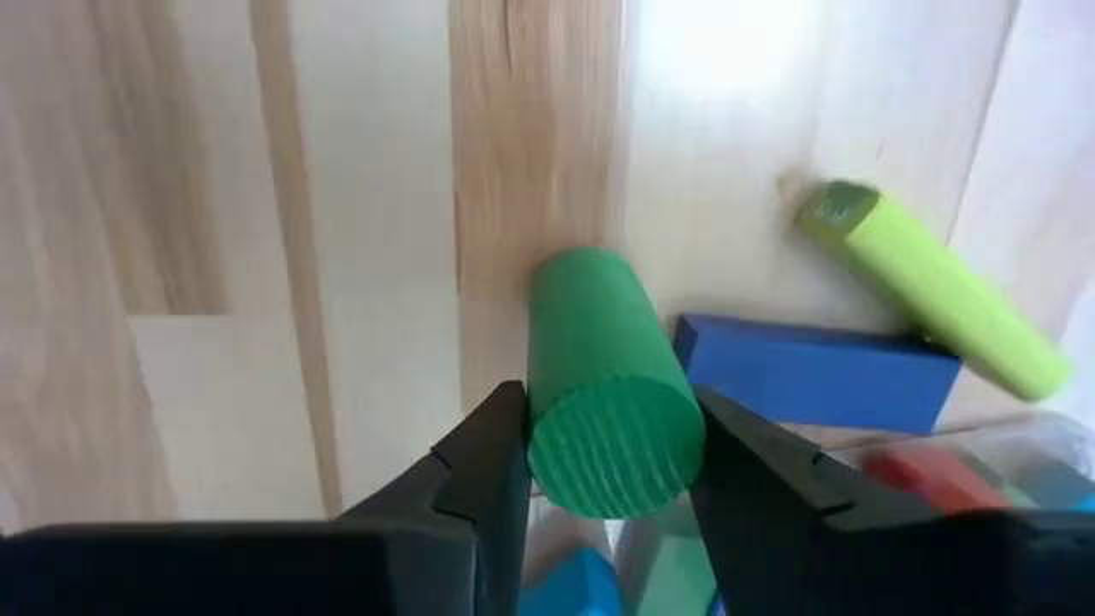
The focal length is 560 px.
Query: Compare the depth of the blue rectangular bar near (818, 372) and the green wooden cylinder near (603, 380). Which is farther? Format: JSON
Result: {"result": "blue rectangular bar"}
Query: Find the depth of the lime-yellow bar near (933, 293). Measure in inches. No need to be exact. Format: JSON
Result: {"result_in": 5}
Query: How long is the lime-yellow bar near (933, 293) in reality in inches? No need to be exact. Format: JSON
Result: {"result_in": 3}
